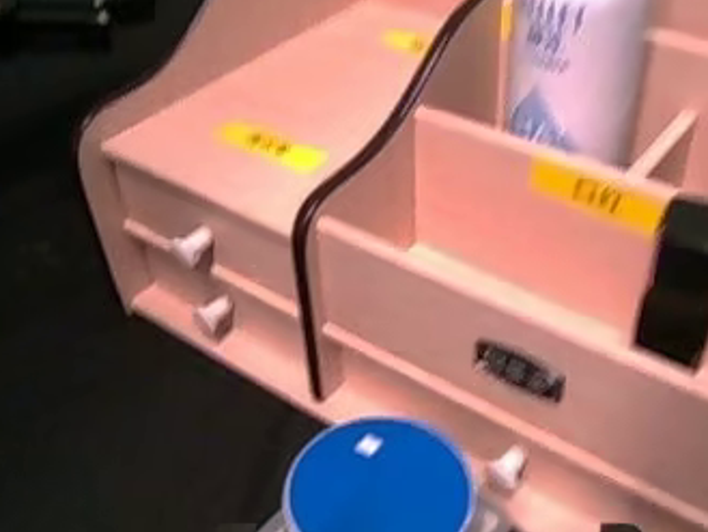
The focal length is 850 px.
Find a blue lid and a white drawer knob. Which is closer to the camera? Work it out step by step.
Blue lid: at (377, 492), depth ≈ 23.7 cm
White drawer knob: at (214, 315), depth ≈ 34.2 cm
Comparison: 23.7 < 34.2
Closer: blue lid
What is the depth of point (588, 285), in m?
0.293
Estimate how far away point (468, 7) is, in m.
0.309
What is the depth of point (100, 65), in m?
0.570
